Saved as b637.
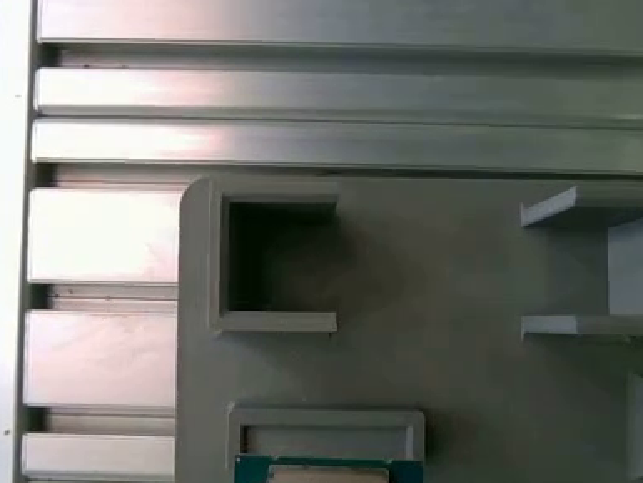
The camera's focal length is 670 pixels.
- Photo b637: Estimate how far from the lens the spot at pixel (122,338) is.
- The depth of the spot at pixel (122,338) is 21.0 cm.
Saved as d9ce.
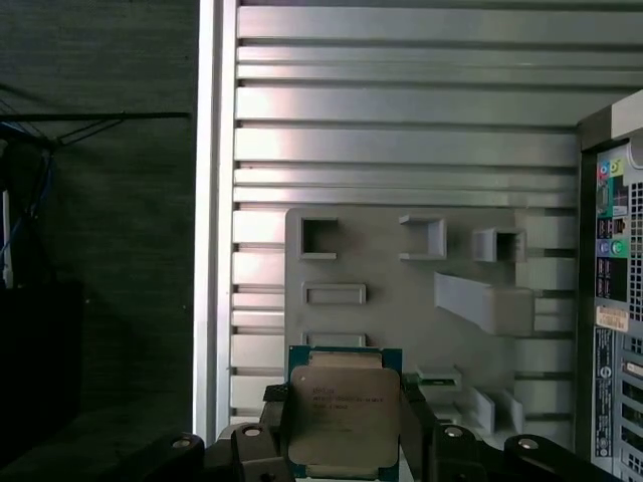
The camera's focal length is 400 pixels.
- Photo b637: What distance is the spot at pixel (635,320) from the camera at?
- The camera is separated from the spot at pixel (635,320) by 17.2 cm.
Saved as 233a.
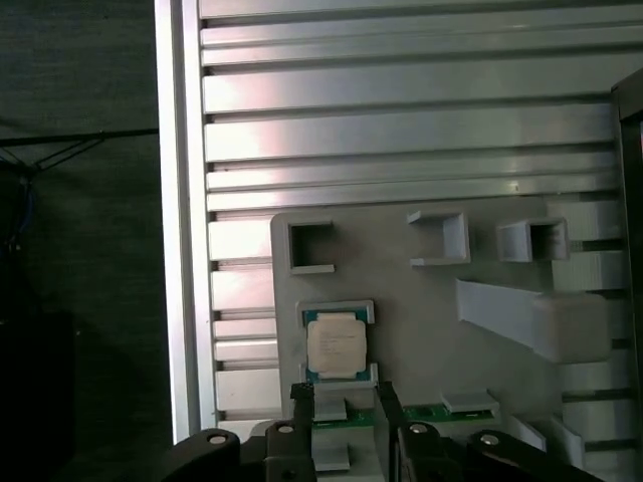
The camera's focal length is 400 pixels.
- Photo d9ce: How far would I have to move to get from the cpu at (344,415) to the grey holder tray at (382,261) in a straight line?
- Measured point to point, the cpu at (344,415) and the grey holder tray at (382,261) are 23.5 cm apart.
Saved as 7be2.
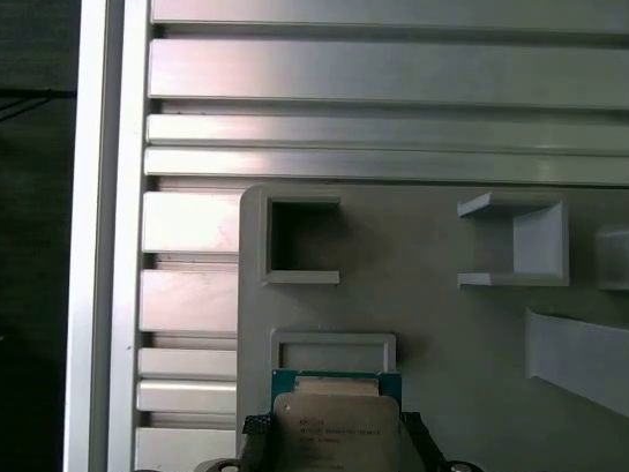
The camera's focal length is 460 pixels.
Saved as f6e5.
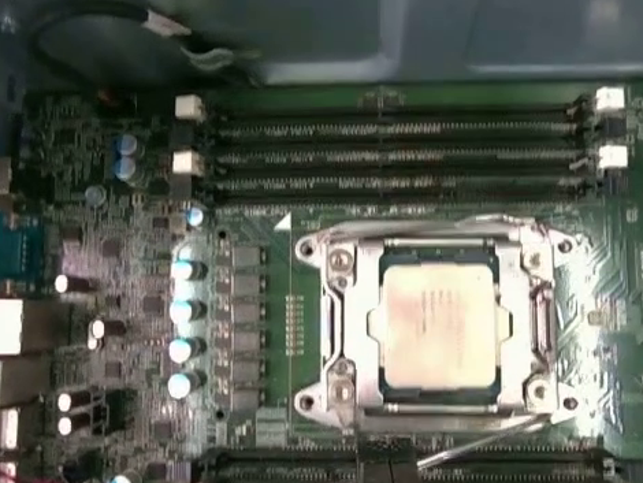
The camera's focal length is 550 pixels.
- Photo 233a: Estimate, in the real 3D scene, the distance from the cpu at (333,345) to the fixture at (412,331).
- The distance from the cpu at (333,345) to the fixture at (412,331) is 6.4 cm.
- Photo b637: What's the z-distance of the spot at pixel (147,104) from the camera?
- Seen from the camera, the spot at pixel (147,104) lies at a depth of 21.9 cm.
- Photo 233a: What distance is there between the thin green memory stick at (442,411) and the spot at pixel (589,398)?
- The thin green memory stick at (442,411) and the spot at pixel (589,398) sit about 12.4 cm from each other.
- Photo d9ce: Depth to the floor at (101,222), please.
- Along the camera's viewing axis, the floor at (101,222) is 121.7 cm out.
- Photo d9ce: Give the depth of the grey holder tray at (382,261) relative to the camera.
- The grey holder tray at (382,261) sits 37.6 cm from the camera.
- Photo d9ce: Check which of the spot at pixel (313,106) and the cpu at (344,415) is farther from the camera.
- Checking the spot at pixel (313,106) against the cpu at (344,415), the farther from the camera turns out to be the spot at pixel (313,106).
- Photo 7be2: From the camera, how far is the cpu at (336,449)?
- The distance from the camera to the cpu at (336,449) is 14.9 cm.
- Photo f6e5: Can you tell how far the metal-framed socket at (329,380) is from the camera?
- The camera's distance to the metal-framed socket at (329,380) comes out to 19.0 cm.
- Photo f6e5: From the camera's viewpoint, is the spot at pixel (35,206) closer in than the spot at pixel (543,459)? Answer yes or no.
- no
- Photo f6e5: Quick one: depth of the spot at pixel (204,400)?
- The distance between the lens and the spot at pixel (204,400) is 20.0 cm.
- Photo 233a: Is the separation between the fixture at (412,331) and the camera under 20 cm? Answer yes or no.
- no
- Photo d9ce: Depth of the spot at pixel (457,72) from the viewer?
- The distance from the camera to the spot at pixel (457,72) is 38.2 cm.
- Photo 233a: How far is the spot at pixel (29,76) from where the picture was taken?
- Looking through the camera, the spot at pixel (29,76) is about 120.0 cm away.
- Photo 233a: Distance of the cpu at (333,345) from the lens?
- From the lens, the cpu at (333,345) is about 29.6 cm away.
